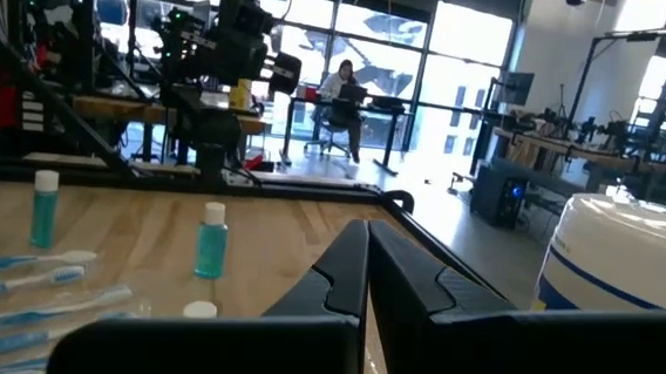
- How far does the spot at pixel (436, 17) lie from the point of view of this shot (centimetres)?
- 458.2 centimetres
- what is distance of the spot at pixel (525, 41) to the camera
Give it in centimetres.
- 460.8 centimetres
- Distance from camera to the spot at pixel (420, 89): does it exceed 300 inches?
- No
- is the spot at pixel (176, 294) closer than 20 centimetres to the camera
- No
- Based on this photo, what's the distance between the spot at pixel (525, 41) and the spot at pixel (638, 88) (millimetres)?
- 1363 millimetres
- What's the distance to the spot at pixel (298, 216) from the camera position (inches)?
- 27.6 inches
